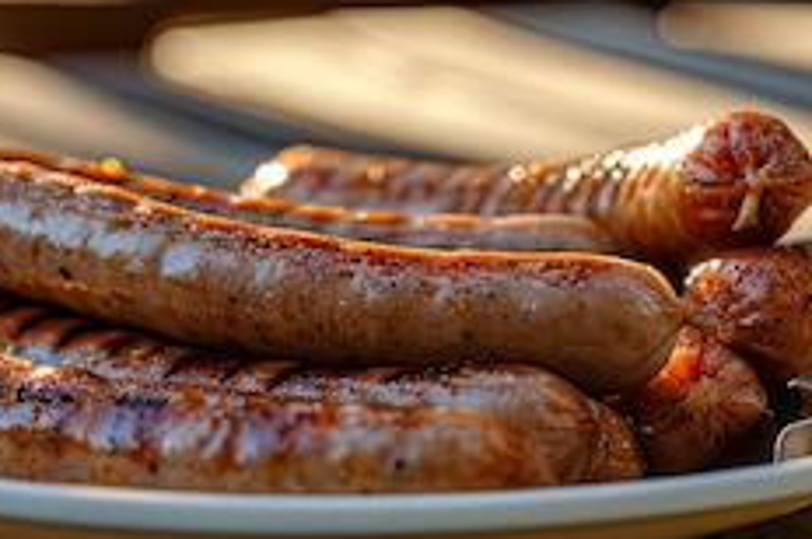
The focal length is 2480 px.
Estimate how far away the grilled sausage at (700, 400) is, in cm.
37.5
